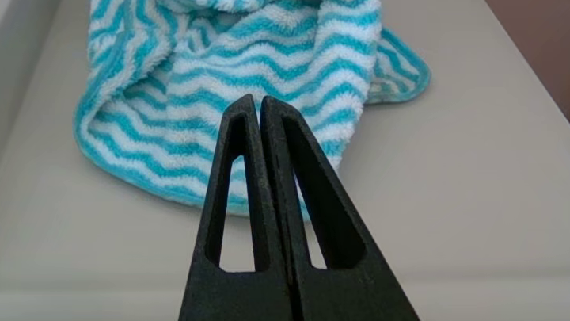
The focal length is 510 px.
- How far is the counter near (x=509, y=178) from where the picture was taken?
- roughly 12.5in
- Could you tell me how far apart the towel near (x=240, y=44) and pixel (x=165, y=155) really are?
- roughly 3.4in
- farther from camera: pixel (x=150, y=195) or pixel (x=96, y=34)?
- pixel (x=96, y=34)
